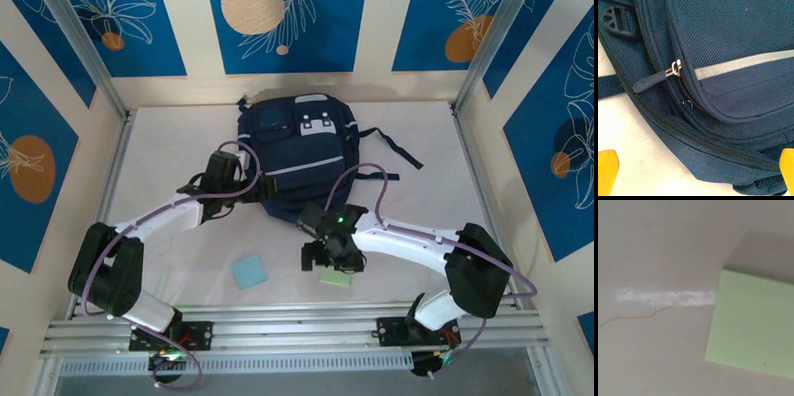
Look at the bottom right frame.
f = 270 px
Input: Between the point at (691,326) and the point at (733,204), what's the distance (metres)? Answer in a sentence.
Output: The distance is about 0.064 m.
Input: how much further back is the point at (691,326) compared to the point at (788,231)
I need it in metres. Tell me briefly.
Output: Estimated 0.029 m.
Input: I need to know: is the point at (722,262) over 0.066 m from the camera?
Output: yes
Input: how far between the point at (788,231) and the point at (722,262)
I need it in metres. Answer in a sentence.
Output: The distance is about 0.033 m.
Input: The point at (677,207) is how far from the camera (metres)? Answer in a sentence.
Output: The camera is 0.122 m from the point at (677,207).
